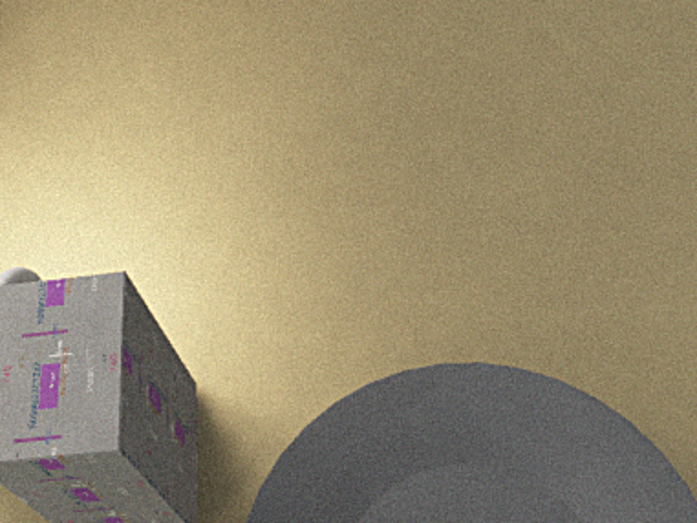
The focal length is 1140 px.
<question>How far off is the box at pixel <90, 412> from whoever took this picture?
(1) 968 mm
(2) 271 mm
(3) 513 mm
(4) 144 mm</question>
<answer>3</answer>
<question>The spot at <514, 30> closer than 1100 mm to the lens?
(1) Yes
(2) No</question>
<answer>1</answer>
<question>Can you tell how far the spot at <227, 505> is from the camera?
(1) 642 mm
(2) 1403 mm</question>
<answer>1</answer>
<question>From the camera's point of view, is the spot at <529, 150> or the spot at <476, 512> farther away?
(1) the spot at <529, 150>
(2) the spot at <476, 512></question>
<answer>1</answer>
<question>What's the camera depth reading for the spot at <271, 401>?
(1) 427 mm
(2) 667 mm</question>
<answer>2</answer>
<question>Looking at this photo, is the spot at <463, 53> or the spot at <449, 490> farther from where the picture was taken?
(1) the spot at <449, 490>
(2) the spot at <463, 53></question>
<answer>2</answer>
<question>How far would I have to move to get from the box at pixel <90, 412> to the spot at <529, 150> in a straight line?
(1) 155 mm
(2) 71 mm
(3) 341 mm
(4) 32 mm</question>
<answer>3</answer>
